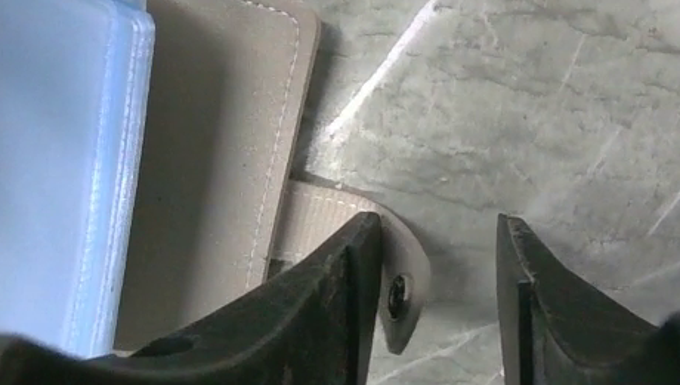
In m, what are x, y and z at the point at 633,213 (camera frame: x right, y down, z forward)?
(0.073, 0.006, 0.150)

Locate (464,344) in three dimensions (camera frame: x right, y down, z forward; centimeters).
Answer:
(3.3, 4.0, 16.9)

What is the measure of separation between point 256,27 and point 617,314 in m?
0.102

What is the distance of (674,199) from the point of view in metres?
0.146

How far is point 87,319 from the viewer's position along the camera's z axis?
0.444 feet

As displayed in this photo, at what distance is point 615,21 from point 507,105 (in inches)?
1.23

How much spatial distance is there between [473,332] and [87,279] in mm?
91

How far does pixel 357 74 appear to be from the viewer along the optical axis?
149mm

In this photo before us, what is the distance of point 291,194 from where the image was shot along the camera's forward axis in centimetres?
16.2

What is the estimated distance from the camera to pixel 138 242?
171 mm

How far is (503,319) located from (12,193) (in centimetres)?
11.1

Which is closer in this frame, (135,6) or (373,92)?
(135,6)

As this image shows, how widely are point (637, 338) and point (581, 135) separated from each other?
8.1 cm

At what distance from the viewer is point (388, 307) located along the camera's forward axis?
0.169 metres

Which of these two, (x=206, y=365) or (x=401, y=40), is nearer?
(x=206, y=365)

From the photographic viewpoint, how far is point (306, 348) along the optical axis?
0.301 ft

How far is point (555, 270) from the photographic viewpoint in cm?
10.4

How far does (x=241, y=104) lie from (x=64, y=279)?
0.051m

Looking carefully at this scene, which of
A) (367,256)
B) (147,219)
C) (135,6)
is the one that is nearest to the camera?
(135,6)

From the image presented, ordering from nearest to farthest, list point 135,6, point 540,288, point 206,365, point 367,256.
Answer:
point 206,365, point 540,288, point 135,6, point 367,256

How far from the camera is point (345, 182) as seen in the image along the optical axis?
15.9 cm

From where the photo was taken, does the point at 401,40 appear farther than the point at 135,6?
Yes

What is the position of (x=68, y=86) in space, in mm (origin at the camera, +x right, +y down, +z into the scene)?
(-48, -19, 126)
